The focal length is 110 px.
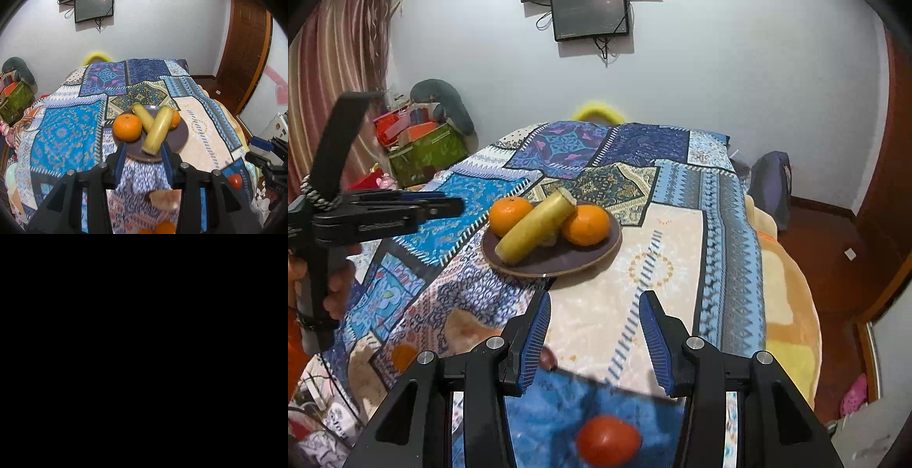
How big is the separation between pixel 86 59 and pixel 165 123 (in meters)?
1.240

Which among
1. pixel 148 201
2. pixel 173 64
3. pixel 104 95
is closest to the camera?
pixel 148 201

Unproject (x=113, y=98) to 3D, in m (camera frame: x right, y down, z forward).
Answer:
(-0.117, -0.065, 0.394)

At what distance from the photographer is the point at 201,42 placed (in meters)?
1.289

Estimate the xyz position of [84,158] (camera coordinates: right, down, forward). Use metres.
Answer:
(-0.138, 0.097, 0.214)

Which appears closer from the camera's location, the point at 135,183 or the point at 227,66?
the point at 135,183

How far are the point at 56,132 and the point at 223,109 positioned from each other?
0.578 meters

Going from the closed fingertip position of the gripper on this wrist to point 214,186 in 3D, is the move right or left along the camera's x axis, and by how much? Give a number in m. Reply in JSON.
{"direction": "right", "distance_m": 0.044}

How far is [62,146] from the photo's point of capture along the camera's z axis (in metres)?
0.220

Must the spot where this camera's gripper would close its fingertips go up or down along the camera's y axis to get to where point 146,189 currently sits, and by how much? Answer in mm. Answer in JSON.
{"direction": "down", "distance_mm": 112}

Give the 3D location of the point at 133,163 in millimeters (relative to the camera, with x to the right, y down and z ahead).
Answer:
(-23, 104, 227)

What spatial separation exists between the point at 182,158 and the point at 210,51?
6.637 feet

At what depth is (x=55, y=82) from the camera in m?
1.010

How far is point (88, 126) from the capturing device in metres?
0.284

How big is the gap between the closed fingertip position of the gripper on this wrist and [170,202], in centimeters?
13.2

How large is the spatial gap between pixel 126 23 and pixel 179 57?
88.7 centimetres

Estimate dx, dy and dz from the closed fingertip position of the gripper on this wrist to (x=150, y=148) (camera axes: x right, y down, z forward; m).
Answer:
(0.012, 0.028, 0.078)

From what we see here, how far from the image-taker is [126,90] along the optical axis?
429 mm

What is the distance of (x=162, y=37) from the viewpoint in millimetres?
1113

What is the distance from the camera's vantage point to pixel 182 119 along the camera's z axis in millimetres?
304

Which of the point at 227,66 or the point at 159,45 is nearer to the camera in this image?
the point at 159,45

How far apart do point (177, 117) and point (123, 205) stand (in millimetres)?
237

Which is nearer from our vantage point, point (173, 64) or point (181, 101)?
point (181, 101)

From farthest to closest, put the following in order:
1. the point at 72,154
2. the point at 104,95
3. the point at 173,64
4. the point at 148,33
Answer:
1. the point at 148,33
2. the point at 173,64
3. the point at 104,95
4. the point at 72,154

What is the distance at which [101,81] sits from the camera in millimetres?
430

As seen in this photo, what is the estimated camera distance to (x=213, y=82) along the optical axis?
1.797m

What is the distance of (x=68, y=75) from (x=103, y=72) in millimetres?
222
